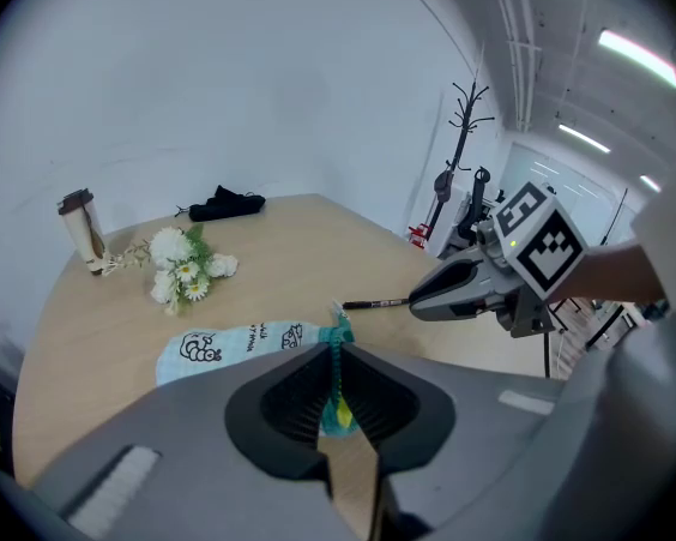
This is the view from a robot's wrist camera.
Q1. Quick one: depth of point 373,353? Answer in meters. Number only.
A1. 0.093

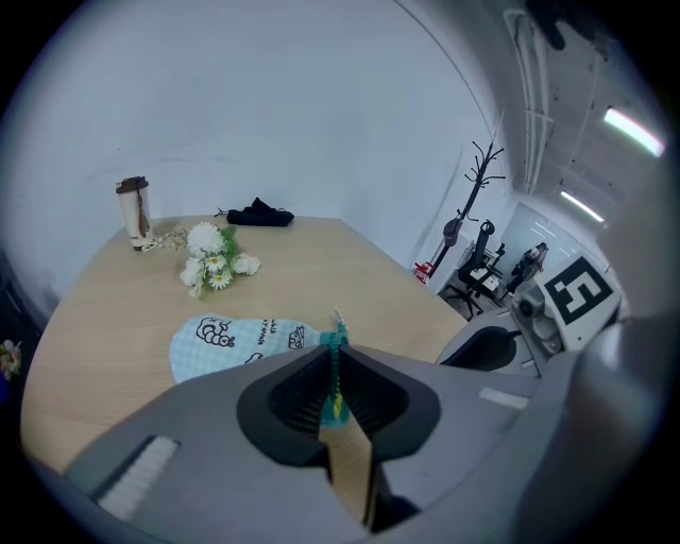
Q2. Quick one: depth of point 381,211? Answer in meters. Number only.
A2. 1.013

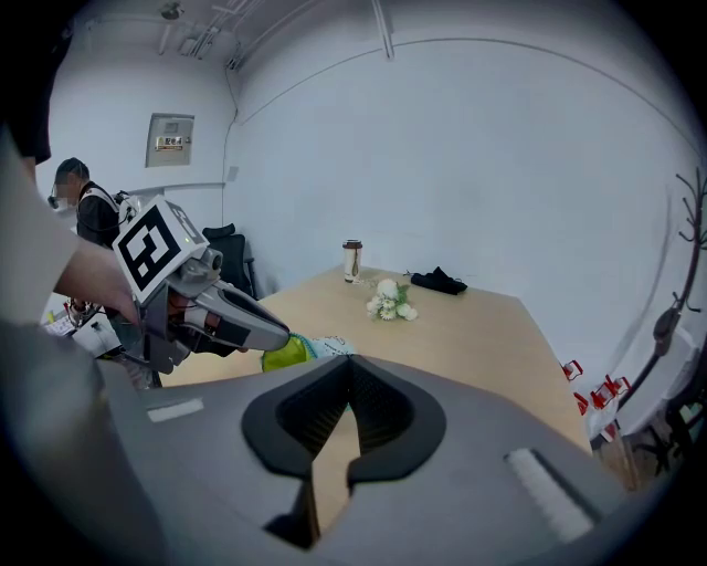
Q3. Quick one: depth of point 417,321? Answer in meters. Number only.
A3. 0.502

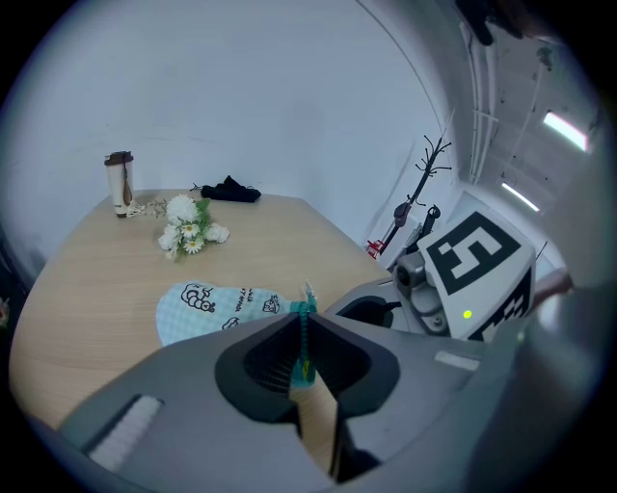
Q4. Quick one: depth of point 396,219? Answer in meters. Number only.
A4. 1.327

